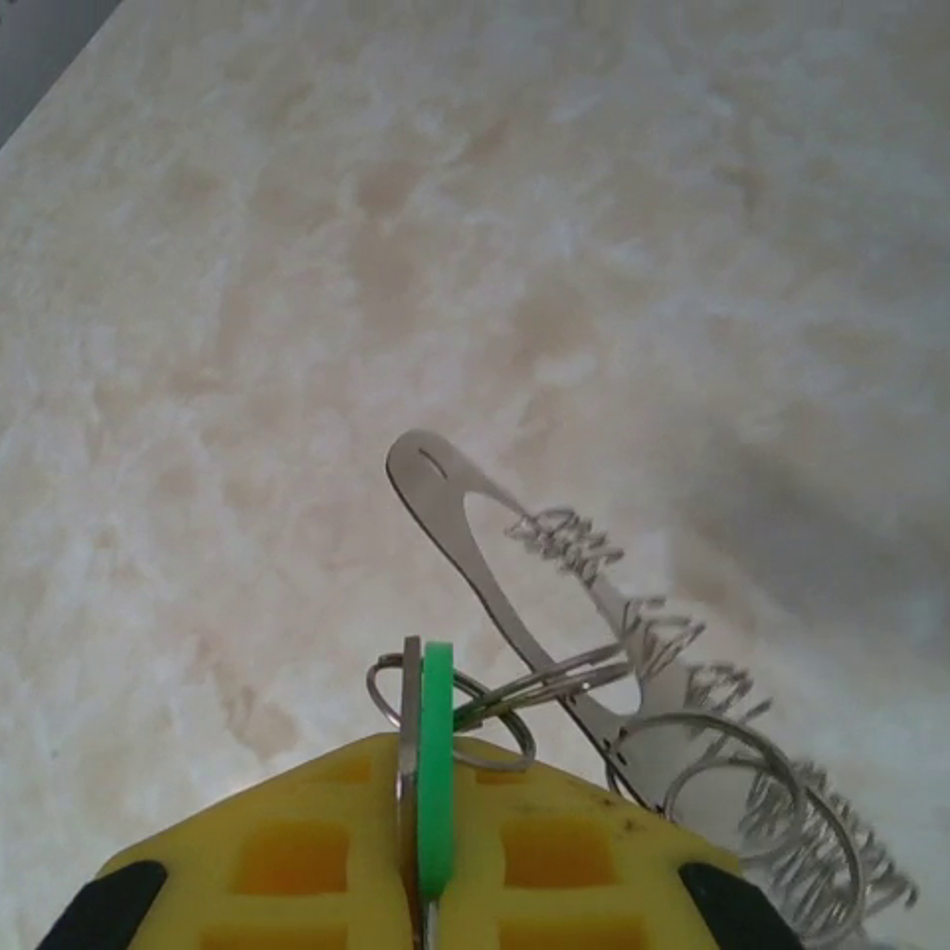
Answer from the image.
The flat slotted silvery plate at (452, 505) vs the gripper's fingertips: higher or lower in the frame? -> Higher.
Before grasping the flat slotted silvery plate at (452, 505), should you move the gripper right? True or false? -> True.
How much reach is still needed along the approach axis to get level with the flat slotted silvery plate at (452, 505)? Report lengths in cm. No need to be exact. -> Around 23 cm.
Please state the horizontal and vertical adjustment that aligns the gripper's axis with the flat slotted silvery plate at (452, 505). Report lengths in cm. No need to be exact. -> 1 cm to the right, 8 cm down.
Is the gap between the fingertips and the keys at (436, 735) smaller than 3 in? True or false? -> True.
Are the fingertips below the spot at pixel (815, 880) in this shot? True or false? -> False.
